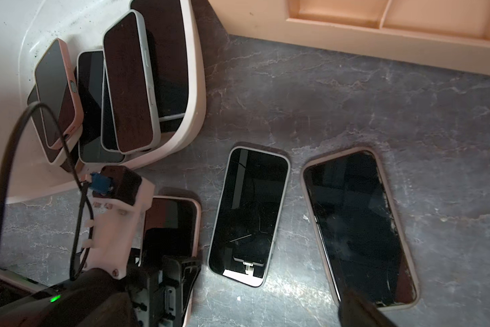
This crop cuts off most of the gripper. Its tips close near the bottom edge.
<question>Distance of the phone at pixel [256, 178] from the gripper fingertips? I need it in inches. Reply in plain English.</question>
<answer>Roughly 7 inches.</answer>
